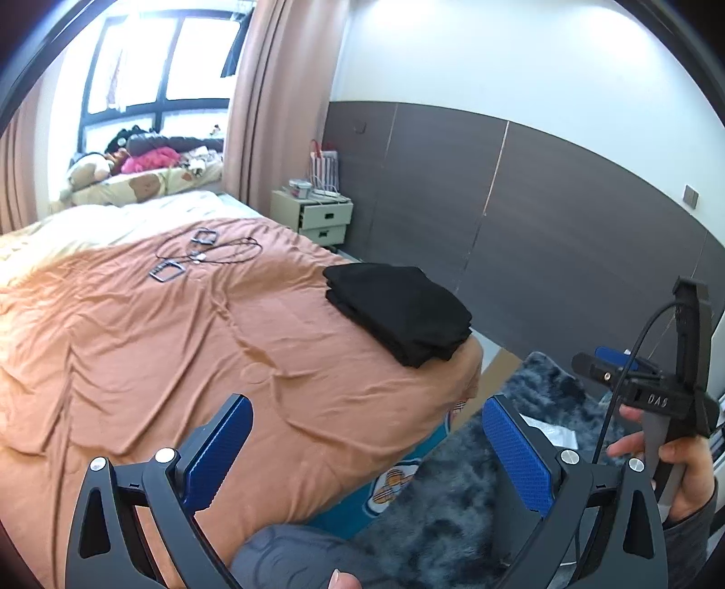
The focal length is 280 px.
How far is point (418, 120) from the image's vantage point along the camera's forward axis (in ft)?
4.123

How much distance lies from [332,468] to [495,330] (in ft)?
4.130

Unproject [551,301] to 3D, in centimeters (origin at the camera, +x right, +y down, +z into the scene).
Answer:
(87.2, -5.6, 111.1)

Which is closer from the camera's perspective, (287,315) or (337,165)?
(287,315)

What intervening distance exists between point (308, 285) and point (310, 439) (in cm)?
42.1

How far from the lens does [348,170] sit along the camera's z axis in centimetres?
167.2

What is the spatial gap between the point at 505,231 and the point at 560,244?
0.911ft

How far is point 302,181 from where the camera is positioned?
1493mm

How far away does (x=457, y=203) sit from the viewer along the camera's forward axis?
1290 mm

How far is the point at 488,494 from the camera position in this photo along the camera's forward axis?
685mm

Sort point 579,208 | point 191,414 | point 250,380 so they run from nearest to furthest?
point 191,414 < point 250,380 < point 579,208

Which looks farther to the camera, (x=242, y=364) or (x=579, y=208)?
(x=579, y=208)

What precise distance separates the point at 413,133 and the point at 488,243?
28.71 inches

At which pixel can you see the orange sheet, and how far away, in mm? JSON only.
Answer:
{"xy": [159, 340], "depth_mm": 445}

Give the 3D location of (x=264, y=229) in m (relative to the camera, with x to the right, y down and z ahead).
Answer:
(-0.359, -0.301, 0.930)

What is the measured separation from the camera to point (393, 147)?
1.411 m

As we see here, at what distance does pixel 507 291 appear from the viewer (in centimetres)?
125.5

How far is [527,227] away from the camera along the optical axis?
1092mm
